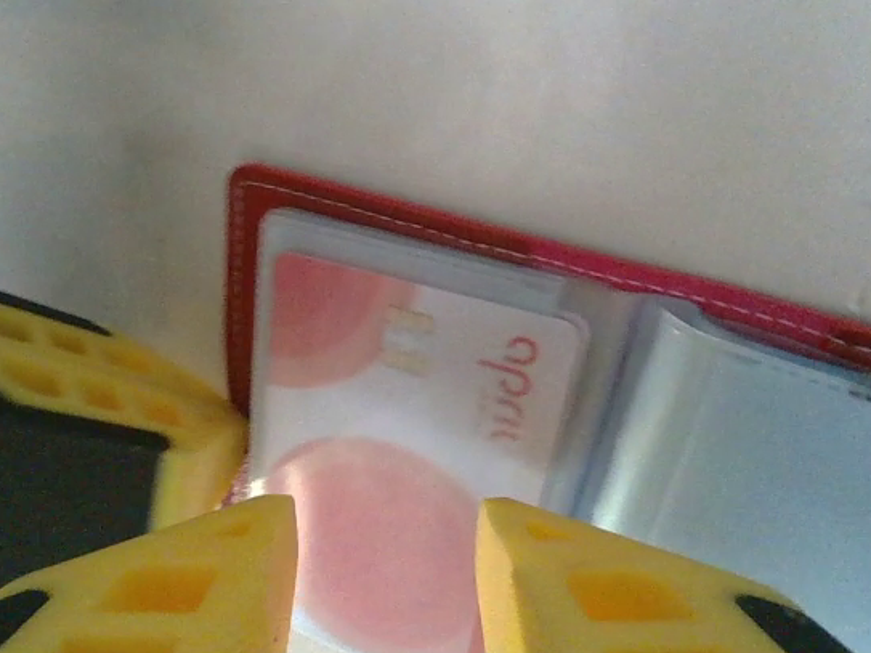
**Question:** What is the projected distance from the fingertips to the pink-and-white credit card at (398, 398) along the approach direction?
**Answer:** About 1.0 inches, forward only.

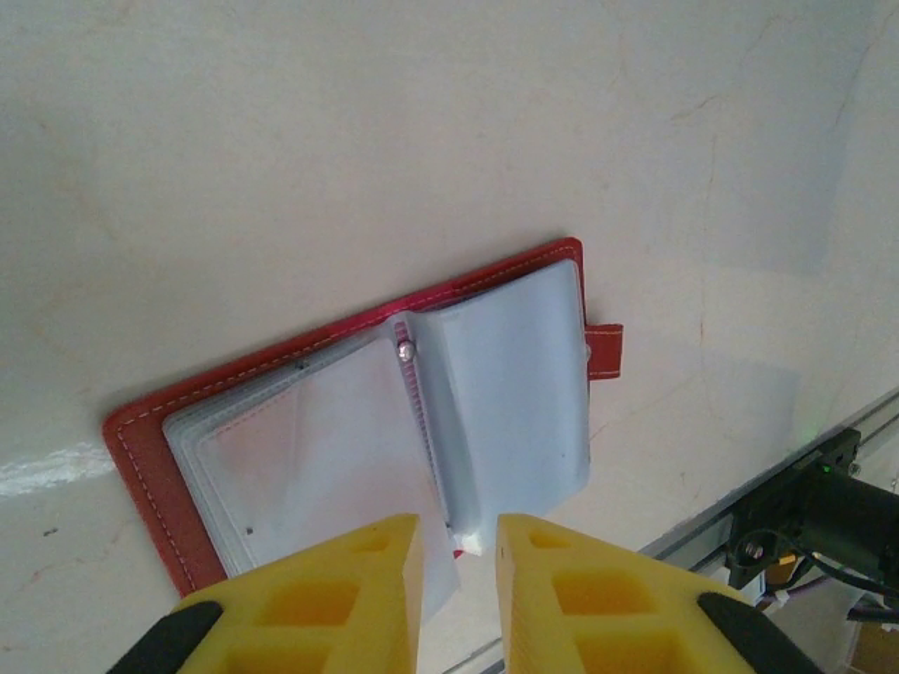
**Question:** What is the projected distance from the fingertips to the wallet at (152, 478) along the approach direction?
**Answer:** About 1.3 inches, forward only.

